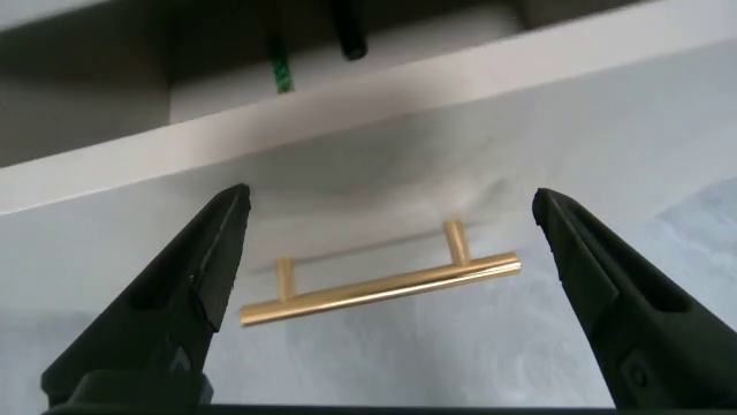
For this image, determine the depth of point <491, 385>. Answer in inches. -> 22.0 inches
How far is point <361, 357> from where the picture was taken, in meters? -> 0.625 meters
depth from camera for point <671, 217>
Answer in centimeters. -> 57.9 centimeters
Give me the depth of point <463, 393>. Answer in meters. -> 0.564 meters
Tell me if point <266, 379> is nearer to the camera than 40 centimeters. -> No
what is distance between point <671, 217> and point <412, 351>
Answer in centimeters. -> 45.9 centimeters
